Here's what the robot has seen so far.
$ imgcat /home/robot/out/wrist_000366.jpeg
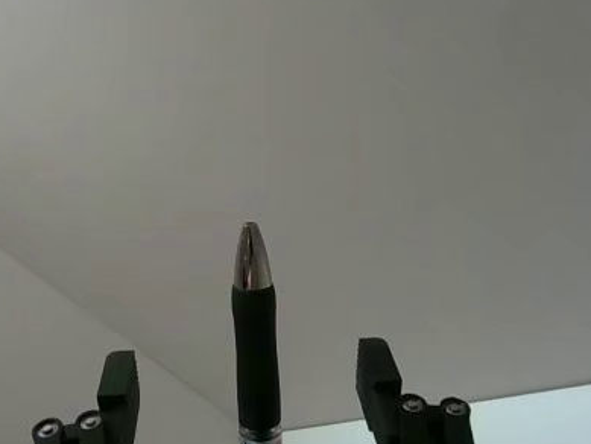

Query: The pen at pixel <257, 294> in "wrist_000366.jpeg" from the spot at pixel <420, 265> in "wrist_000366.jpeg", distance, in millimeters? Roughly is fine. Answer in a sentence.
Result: I get 333 millimeters.
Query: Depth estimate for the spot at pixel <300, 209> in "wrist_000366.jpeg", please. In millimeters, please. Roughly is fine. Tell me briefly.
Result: Maybe 471 millimeters.
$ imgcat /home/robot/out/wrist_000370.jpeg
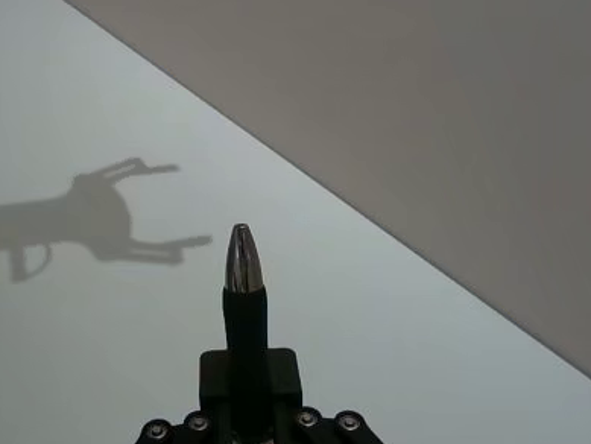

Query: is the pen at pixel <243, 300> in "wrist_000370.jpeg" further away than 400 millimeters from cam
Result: nope
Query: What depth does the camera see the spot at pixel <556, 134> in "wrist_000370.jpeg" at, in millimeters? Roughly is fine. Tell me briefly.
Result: Somewhere near 412 millimeters.
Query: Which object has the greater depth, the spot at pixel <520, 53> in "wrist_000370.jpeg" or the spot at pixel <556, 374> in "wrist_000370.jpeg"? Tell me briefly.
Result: Looks like the spot at pixel <556, 374> in "wrist_000370.jpeg".
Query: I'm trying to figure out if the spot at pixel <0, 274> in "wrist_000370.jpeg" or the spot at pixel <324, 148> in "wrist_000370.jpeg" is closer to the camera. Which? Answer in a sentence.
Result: The nearer one is the spot at pixel <0, 274> in "wrist_000370.jpeg".
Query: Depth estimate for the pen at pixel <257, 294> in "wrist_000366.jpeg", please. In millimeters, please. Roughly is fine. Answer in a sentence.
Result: The camera is 150 millimeters from the pen at pixel <257, 294> in "wrist_000366.jpeg".
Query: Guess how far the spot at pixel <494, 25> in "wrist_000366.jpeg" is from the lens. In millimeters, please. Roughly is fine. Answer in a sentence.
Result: It's about 305 millimeters away.
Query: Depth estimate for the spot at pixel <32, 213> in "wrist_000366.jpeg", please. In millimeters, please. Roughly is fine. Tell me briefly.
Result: 669 millimeters from the camera.
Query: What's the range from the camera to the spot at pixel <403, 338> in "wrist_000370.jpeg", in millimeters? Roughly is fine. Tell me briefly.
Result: Roughly 469 millimeters from the viewpoint.
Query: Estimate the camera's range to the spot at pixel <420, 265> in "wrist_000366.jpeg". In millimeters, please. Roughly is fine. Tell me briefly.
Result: 466 millimeters from the camera.
